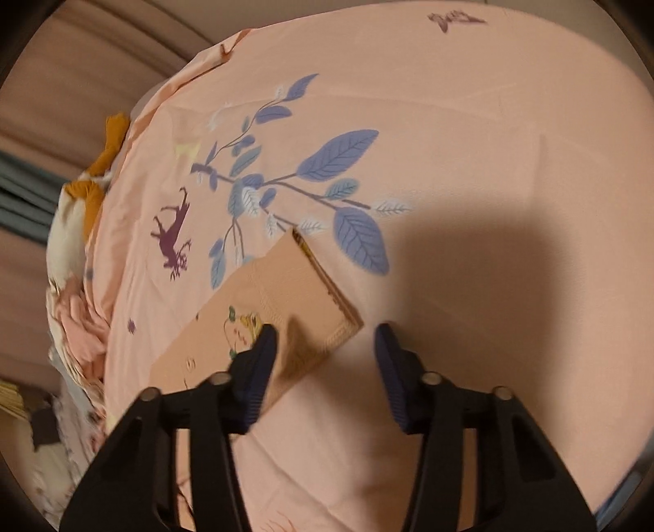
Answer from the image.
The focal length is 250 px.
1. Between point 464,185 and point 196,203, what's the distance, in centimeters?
28.4 centimeters
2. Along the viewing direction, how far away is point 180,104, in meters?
0.345 meters
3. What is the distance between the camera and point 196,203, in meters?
0.272 meters
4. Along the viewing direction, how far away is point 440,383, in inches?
2.9 inches
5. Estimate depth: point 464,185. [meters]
0.126 meters
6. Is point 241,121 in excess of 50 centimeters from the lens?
No
